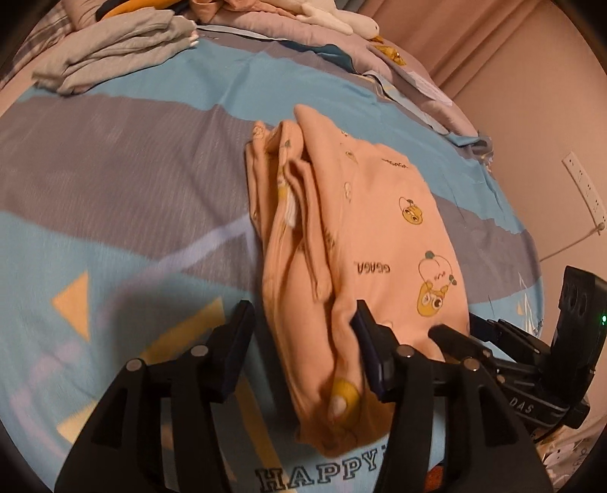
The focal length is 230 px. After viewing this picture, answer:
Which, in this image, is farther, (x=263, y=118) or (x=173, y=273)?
(x=263, y=118)

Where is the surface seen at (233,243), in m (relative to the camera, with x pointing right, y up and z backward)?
(-0.042, 0.003, -0.133)

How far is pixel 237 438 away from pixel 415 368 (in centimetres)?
8.8

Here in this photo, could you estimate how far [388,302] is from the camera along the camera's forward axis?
128 millimetres

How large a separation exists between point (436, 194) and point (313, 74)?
276mm

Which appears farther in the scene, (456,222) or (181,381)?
(456,222)

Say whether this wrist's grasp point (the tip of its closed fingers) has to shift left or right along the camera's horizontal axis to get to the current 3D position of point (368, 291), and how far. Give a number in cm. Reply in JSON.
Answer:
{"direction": "right", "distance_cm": 3.5}

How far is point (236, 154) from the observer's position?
16.9cm

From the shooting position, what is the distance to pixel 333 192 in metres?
0.12

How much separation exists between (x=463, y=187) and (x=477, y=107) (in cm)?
133.0

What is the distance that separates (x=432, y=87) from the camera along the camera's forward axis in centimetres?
58.6

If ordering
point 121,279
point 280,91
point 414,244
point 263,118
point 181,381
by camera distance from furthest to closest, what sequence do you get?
point 280,91 → point 263,118 → point 414,244 → point 121,279 → point 181,381

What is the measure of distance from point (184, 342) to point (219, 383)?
0.04 meters

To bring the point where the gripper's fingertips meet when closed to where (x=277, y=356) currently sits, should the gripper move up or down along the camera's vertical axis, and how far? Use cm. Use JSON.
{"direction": "down", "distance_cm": 2.1}

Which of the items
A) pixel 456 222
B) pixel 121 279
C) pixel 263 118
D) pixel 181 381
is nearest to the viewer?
pixel 181 381

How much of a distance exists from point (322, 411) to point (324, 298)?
52 millimetres

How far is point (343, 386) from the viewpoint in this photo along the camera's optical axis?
0.08m

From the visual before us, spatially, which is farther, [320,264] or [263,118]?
[263,118]

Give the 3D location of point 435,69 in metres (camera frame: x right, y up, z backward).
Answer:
(0.869, 1.179, -1.008)

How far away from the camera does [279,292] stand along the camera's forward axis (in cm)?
10.6

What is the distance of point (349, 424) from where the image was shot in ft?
0.25

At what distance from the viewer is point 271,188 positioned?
0.471 feet

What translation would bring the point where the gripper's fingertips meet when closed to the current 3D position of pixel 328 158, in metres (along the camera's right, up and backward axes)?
(0.015, 0.088, 0.000)

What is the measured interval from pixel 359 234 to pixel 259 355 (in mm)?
88

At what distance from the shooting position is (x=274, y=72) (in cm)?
26.5

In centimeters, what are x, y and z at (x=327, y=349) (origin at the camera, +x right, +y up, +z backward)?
(1.0, -4.2, -9.1)

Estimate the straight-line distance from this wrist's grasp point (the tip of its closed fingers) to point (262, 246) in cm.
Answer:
4.5
